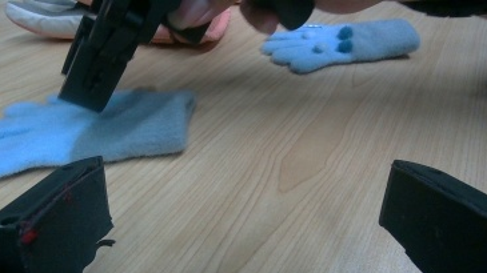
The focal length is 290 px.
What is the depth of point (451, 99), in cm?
21.4
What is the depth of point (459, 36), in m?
0.292
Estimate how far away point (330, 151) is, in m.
0.176
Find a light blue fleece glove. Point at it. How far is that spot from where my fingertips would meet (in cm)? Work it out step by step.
Where the fingertips would meet: pixel (242, 179), depth ≈ 11.4 cm
Light blue fleece glove: pixel (314, 47), depth ≈ 25.7 cm
Forward = object depth - fingertip depth = 25.7 - 11.4 = 14.3 cm
Right of the fingertips ≈ 7.6 cm
Down from the fingertips ≈ -10.8 cm
Distance = √(forward² + right² + down²) = √(14.3² + 7.6² + (-10.8)²) = 19.5 cm
